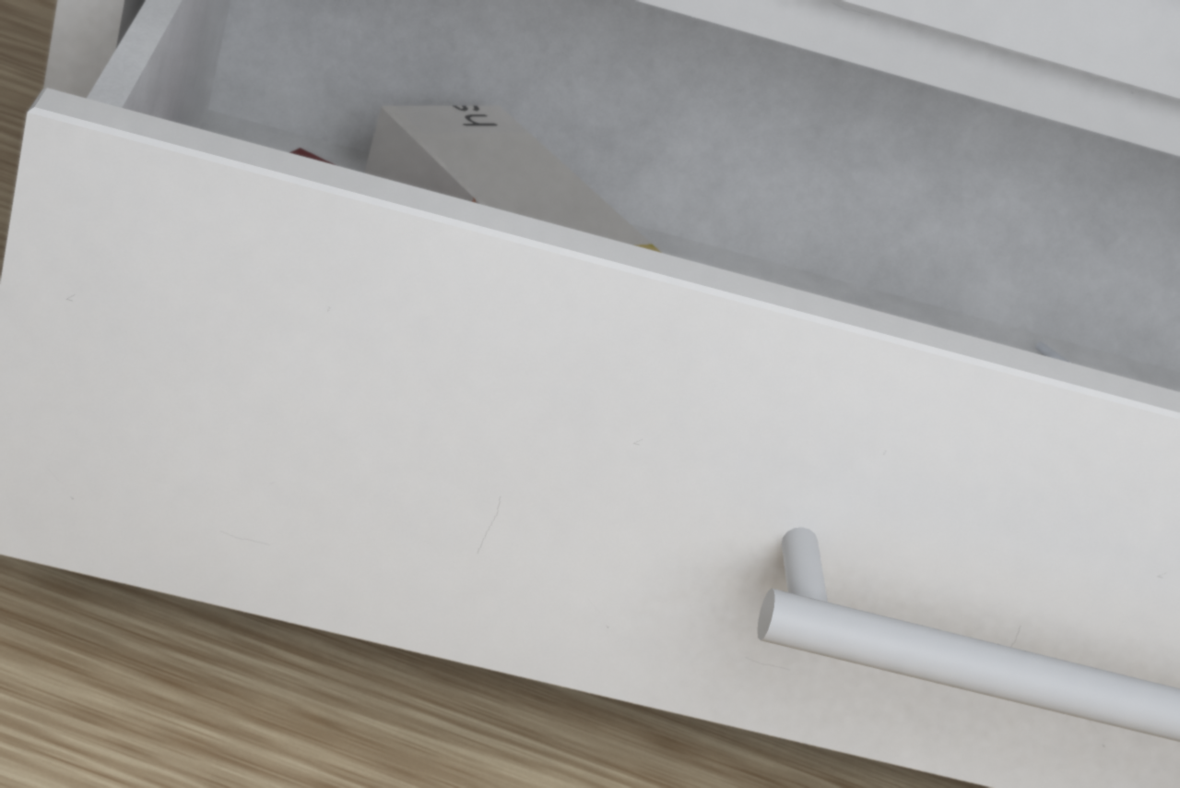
Of point (801, 647) and point (1155, 47), which has the smaller depth? point (801, 647)
does the camera sit more than 51 cm from point (70, 369)
Reply YES or NO. NO.
Range to point (271, 490)? Depth: 42.3 cm.
